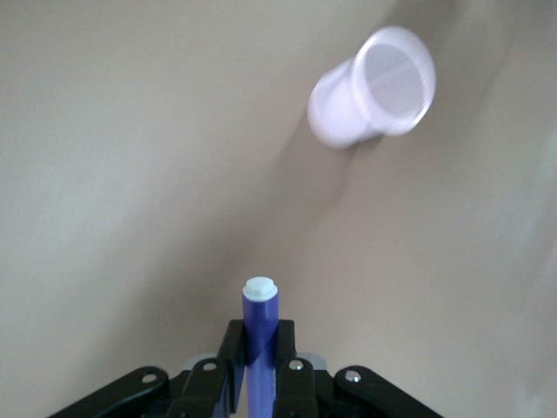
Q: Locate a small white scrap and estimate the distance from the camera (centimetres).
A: No small white scrap in this image
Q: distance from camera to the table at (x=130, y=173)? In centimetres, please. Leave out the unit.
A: 30.8
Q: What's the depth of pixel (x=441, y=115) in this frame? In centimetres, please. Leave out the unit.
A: 45.7
